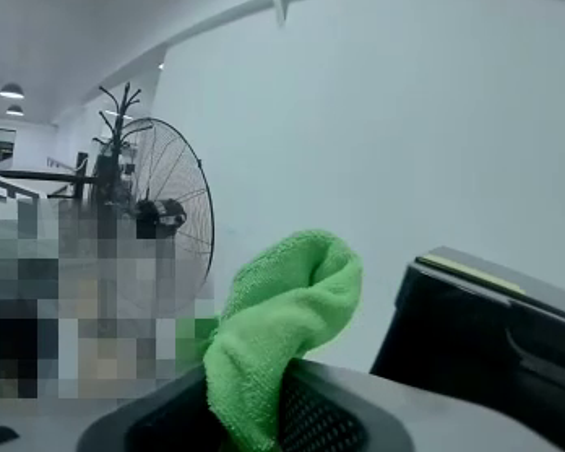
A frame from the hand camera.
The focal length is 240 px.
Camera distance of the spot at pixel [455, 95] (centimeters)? About 61.2 centimeters
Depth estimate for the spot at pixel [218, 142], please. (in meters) About 1.120 meters
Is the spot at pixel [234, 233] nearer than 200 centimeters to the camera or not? Yes
